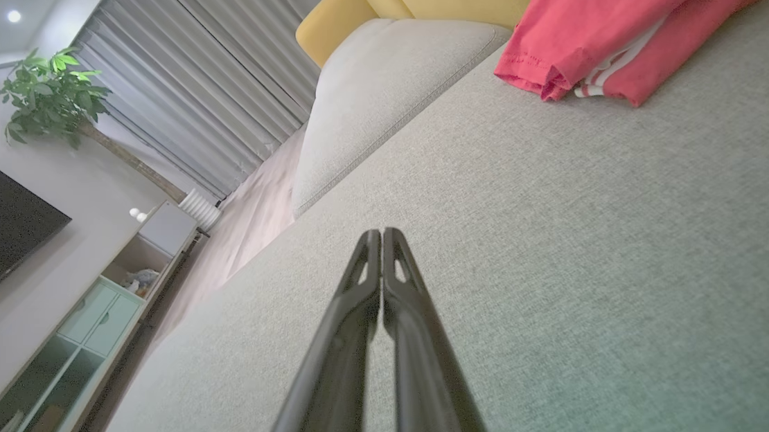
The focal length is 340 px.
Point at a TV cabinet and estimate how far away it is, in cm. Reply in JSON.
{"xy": [73, 325], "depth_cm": 179.6}
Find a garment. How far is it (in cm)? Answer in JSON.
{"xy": [628, 5], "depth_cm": 18.8}
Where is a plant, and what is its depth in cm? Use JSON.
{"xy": [52, 91], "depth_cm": 254.3}
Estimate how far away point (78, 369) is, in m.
1.788
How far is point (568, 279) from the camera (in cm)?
16.1
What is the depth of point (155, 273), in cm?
256.9
